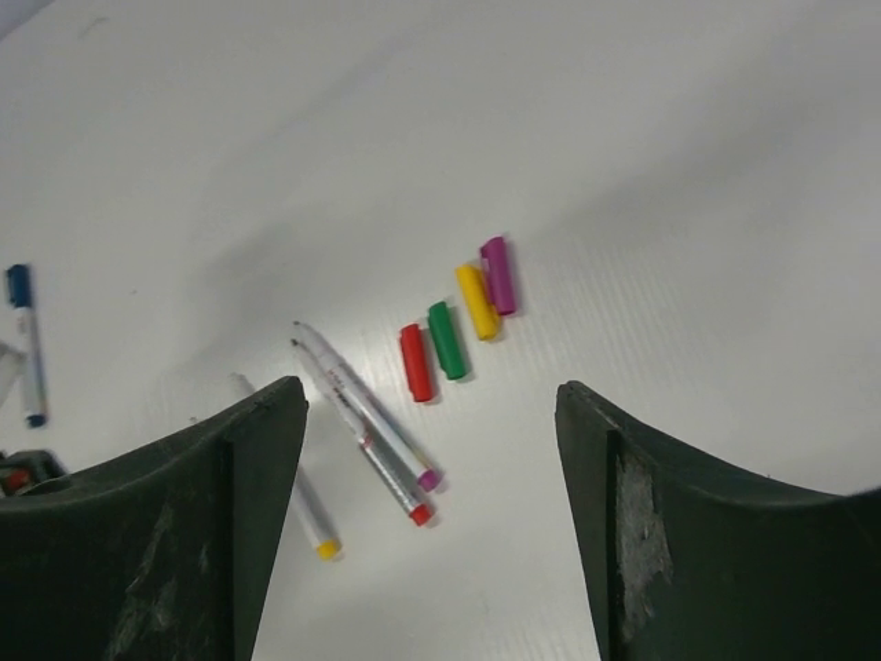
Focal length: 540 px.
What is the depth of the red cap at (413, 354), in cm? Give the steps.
Actual span ≈ 4.2 cm
Edge pixels: (408, 326), (423, 401)
Span in the image = √((423 - 408)² + (401 - 326)²) = 76 px
Distance from the camera = focal length × actual span / span in the image = 540 × 4.2 / 76 = 29.8 cm
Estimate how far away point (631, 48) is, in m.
0.294
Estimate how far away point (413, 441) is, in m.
0.292
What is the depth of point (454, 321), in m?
0.297
